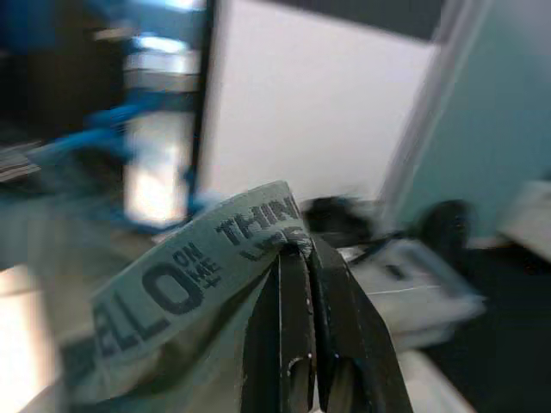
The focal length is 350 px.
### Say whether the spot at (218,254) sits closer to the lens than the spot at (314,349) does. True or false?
False

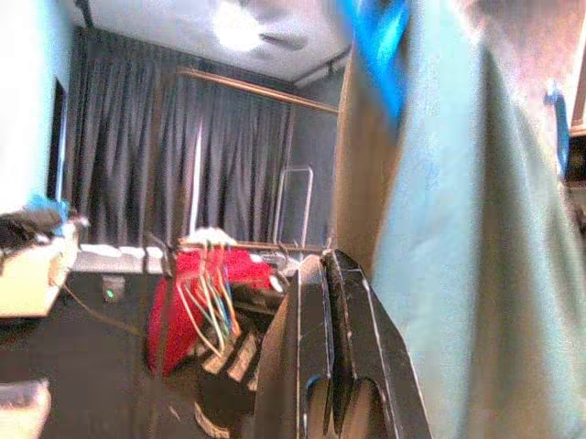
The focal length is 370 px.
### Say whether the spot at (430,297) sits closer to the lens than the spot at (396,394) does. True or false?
False

